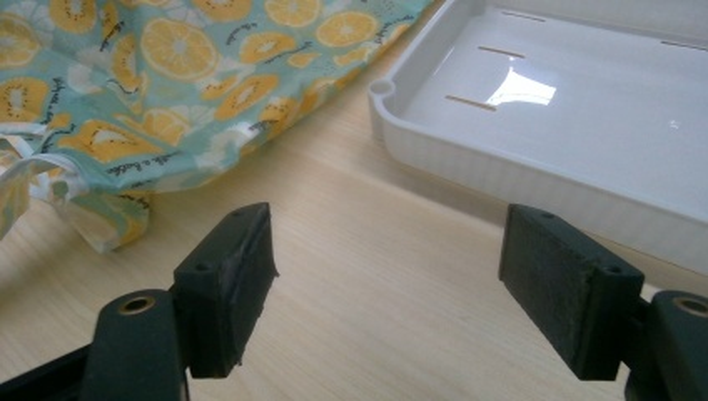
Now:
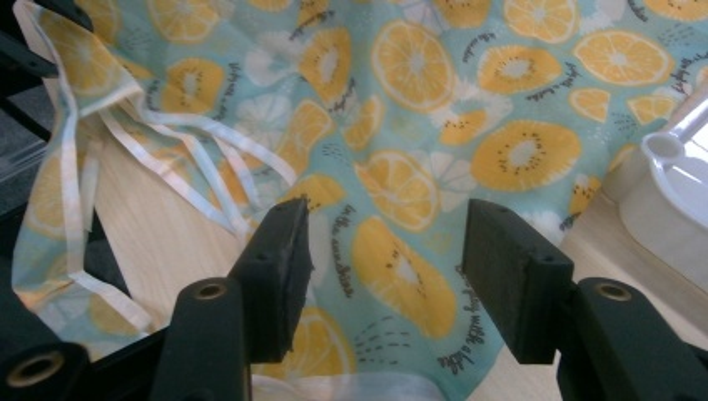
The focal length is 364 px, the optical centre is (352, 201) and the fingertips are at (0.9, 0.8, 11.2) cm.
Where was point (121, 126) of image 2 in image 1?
out of view
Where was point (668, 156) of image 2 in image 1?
[383, 92]
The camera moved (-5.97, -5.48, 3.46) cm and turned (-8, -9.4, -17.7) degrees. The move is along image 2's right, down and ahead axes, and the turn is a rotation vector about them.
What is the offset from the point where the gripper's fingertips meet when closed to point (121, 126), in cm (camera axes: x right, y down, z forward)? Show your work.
In image 1: out of view, so can't triangulate
Estimated depth ≈ 22.1 cm
Right of the camera ≈ -14.2 cm
Down from the camera ≈ -4.6 cm
From the fingertips = (right, down, depth) - fingertips = (-14.2, -4.6, 22.1) - (0.9, 0.8, 11.2) = (-15.1, -5.4, 10.9) cm
Would closing now pinch that exact spot? no
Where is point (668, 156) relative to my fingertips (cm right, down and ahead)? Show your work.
In image 1: (383, 92)
Lens distortion: small
With the camera's turn undone = (383, 92) rotated by (8, 9.4, 17.7) degrees = (490, 55)
Shift in x = 490 - 668 = -178 px
Pixels from centre = 490 - 352 = 138 px
Depth = (focal length × move right - pixels from centre × move ahead) / shift = (364 × (-5.97) - 138 × 3.46) / (-178) = (-2173.08 - 477.48) / (-178) = -2650.56 / (-178) = 14.9 cm
Right of the camera ≈ 13.1 cm
Down from the camera ≈ -1.9 cm
From the fingertips = (right, down, depth) - fingertips = (13.1, -1.9, 14.9) - (0.9, 0.8, 11.2) = (12.2, -2.7, 3.7) cm
Would closing now pinch that exact spot? no
